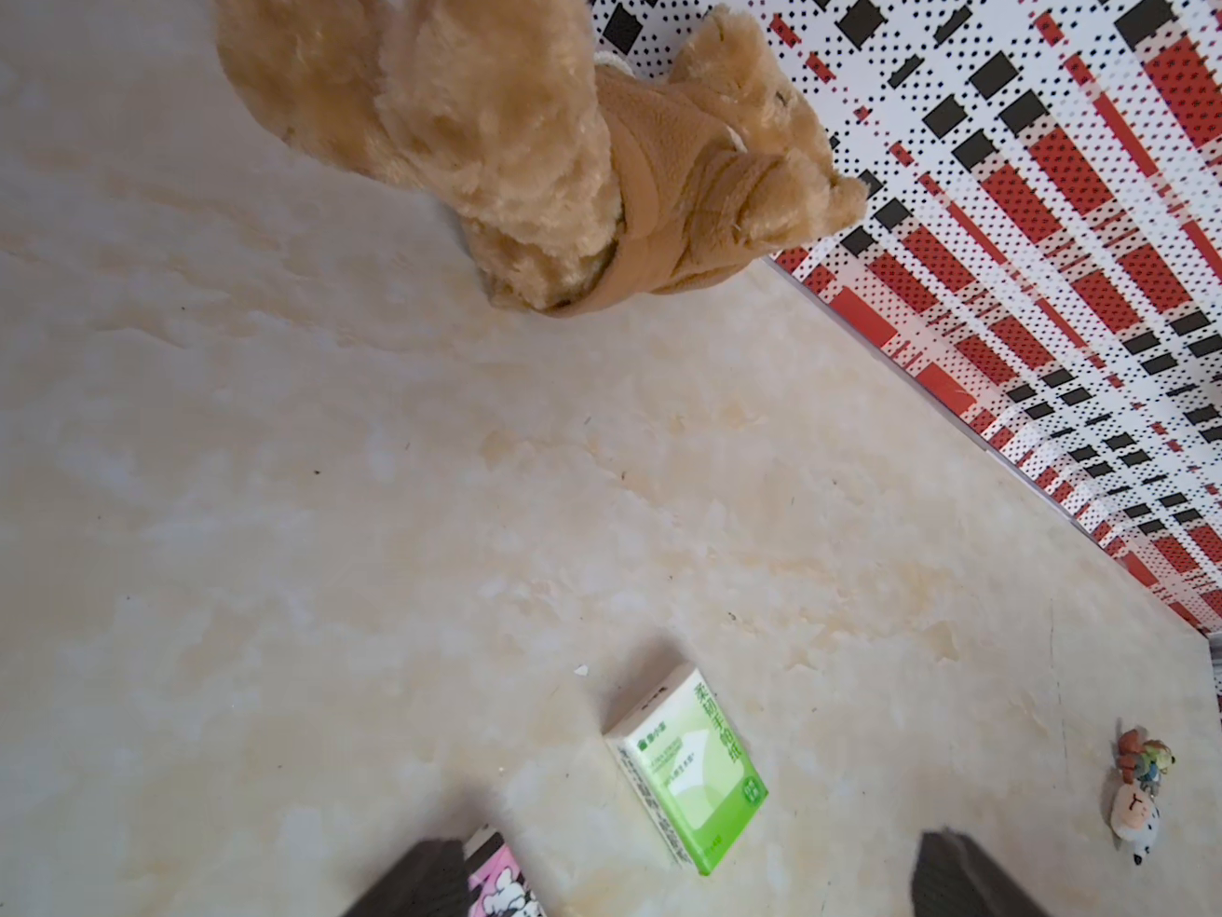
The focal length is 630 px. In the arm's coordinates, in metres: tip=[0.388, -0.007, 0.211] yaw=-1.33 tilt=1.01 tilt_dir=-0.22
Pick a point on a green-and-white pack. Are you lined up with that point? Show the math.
Green-and-white pack: at (683, 759)
Where the gripper would land if lowered vertically: (397, 820)
Gap right in the picture ≈ 0.115 m
Gap up in the picture ≈ 0.022 m
Picture right, in the arm's axes = (cos(yaw), sin(yaw)) = (cos(-1.33), sin(-1.33)) = (0.238, -0.971)
Picture up, in the arm's axes = (-sin(yaw), cos(yaw)) = (0.971, 0.238)
Move = gap right × picture right + gap up × picture up = 0.115 × (0.238, -0.971) + 0.022 × (0.971, 0.238) = (0.049, -0.106) m
New position = tip + move = (0.388, -0.007) + (0.049, -0.106) = (0.437, -0.113) m
Length of the move = √(0.049² + (-0.106)²) = 0.117 m
Lined up (within 0.02 m)? 0.117 ≥ 0.02, so no
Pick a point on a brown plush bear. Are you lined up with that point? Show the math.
Brown plush bear: at (615, 184)
Where the gripper would land if lowered vertically: (397, 820)
Gap right in the picture ≈ 0.025 m
Gap up in the picture ≈ 0.230 m
Picture right, in the arm's axes = (cos(yaw), sin(yaw)) = (cos(-1.33), sin(-1.33)) = (0.238, -0.971)
Picture up, in the arm's axes = (-sin(yaw), cos(yaw)) = (0.971, 0.238)
Move = gap right × picture right + gap up × picture up = 0.025 × (0.238, -0.971) + 0.230 × (0.971, 0.238) = (0.229, 0.030) m
New position = tip + move = (0.388, -0.007) + (0.229, 0.030) = (0.617, 0.023) m
Length of the move = √(0.229² + 0.030²) = 0.231 m
Lined up (within 0.02 m)? 0.231 ≥ 0.02, so no
